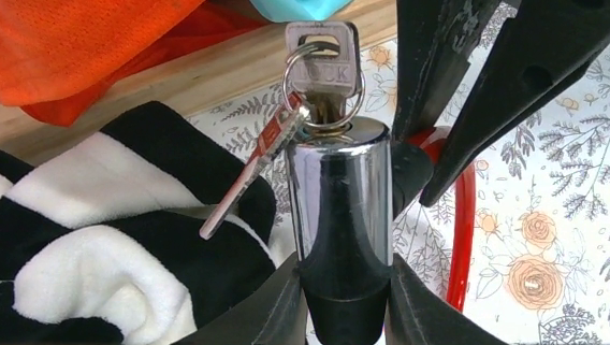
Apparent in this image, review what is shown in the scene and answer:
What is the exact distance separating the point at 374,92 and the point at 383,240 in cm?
29.6

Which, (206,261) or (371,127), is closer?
(371,127)

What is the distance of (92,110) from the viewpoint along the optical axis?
34.6 centimetres

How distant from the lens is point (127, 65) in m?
0.360

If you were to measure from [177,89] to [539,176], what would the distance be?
0.287 metres

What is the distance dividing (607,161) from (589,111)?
48 mm

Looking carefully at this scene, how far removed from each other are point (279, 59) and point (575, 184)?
0.832ft

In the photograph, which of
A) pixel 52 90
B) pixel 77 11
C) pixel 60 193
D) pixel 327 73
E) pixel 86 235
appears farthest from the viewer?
pixel 60 193

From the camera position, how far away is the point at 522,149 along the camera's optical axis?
357 millimetres

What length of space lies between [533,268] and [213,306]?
22.3cm

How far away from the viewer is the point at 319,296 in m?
0.114

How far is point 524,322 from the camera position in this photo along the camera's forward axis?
0.981 ft

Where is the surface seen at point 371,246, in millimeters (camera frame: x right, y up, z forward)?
(16, -18, 108)

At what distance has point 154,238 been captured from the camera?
0.256 metres

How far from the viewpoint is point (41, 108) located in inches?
12.23

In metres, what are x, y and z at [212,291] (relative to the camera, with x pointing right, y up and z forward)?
(-0.051, -0.067, 0.261)

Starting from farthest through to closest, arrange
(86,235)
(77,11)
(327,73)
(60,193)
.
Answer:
(60,193)
(86,235)
(77,11)
(327,73)

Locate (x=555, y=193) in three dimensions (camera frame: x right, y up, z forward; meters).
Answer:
(0.194, -0.016, 0.338)

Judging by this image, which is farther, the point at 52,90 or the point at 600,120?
the point at 600,120

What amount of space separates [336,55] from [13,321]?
218 millimetres

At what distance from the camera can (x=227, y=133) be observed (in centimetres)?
38.7

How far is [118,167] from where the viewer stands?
0.276 metres

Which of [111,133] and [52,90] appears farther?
[111,133]
